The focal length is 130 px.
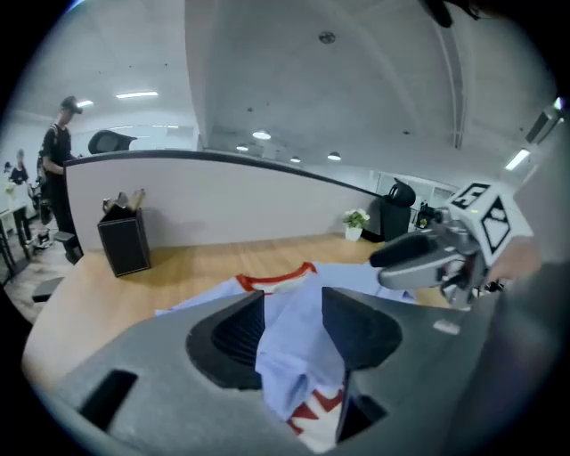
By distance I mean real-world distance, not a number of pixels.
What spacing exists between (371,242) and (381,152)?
5695mm

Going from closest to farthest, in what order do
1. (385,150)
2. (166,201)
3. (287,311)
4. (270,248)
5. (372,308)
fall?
(372,308) → (287,311) → (166,201) → (270,248) → (385,150)

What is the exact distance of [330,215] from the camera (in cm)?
60.2

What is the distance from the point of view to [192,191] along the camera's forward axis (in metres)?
0.292

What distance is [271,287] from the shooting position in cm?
25.1

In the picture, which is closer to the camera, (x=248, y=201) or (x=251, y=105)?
(x=248, y=201)

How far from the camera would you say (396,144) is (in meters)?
3.752

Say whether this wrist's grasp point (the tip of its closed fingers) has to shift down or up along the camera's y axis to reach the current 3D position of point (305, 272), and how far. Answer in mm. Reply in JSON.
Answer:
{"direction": "down", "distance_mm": 61}

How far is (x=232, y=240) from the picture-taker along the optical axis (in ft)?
1.303

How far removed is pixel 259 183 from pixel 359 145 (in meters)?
6.216

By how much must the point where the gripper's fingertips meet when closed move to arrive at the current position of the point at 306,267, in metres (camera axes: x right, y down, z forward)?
(0.034, 0.055, 0.223)

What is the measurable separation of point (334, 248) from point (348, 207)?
0.286 m

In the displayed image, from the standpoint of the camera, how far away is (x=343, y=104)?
9.188ft

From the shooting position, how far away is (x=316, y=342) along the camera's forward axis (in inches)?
5.93

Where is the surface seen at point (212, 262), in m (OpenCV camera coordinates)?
(-0.187, 0.089, 0.290)

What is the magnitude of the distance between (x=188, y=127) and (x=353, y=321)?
5415 mm

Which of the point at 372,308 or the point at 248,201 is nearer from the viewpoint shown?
the point at 372,308

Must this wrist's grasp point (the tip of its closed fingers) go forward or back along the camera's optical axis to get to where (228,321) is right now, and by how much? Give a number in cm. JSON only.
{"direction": "back", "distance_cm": 5.8}

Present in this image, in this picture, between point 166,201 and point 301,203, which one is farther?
point 301,203

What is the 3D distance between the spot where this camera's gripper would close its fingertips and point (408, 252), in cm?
17.6

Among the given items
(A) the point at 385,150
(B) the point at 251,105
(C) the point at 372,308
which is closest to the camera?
(C) the point at 372,308

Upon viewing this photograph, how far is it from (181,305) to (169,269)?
0.368 feet

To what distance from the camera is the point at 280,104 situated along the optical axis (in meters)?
3.111

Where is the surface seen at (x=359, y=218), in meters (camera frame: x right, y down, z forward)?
(0.300, -0.029, 0.547)

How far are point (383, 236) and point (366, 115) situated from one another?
169.81 inches

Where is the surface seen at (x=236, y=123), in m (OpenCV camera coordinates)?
(-1.937, -3.675, 3.966)

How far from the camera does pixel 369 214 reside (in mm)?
815
